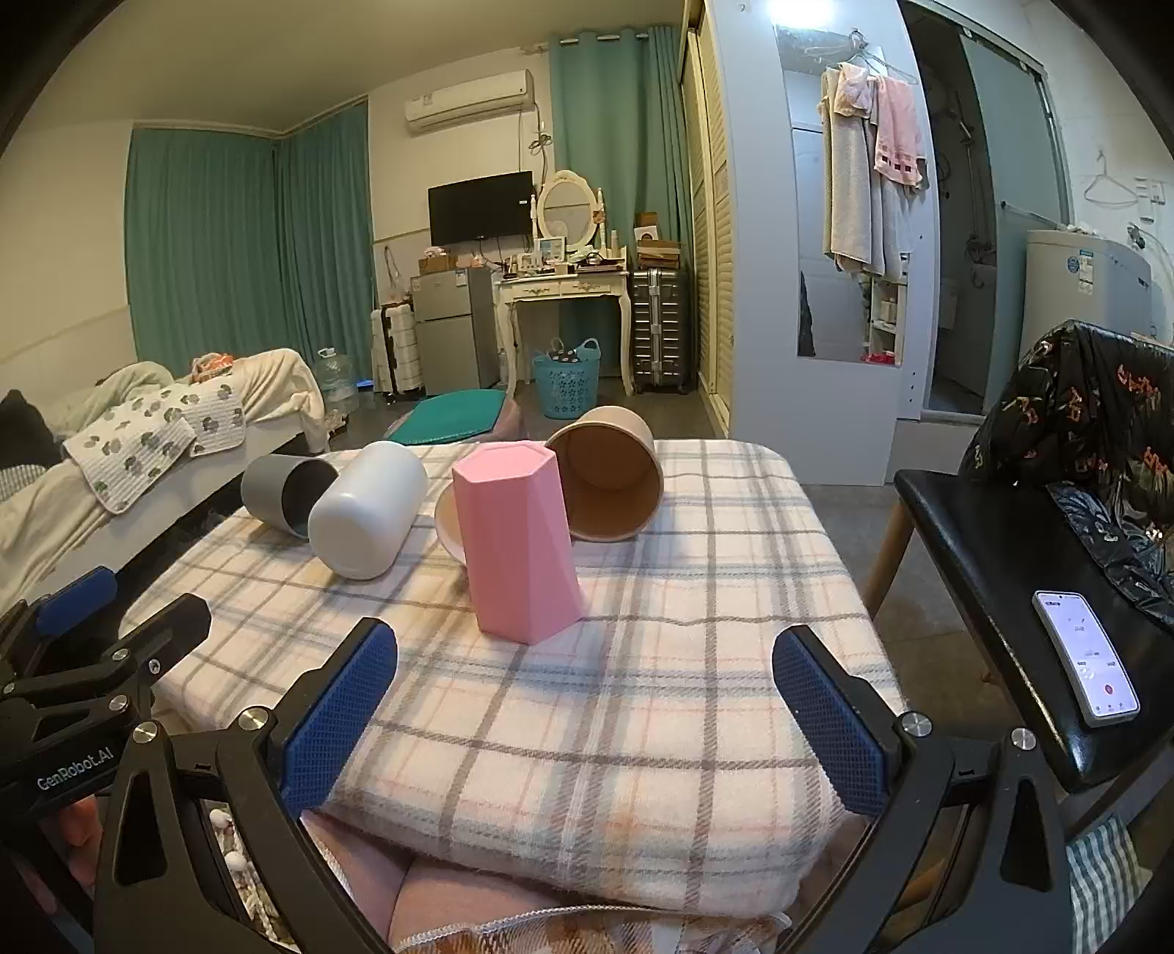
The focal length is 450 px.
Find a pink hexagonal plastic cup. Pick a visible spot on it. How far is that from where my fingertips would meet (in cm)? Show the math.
Where the fingertips would meet: pixel (590, 617), depth ≈ 12.9 cm
Pink hexagonal plastic cup: pixel (523, 584), depth ≈ 22.3 cm
Forward = object depth - fingertip depth = 22.3 - 12.9 = 9.4 cm
Right of the fingertips ≈ -3.3 cm
Down from the fingertips ≈ 1.0 cm
Distance = √(forward² + right² + down²) = √(9.4² + (-3.3)² + 1.0²) = 10.0 cm
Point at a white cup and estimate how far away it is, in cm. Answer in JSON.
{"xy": [360, 521], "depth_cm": 26.6}
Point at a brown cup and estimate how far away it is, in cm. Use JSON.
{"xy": [609, 468], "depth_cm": 37.9}
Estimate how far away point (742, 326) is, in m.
1.24
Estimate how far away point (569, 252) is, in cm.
248.2
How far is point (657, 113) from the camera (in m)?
2.04
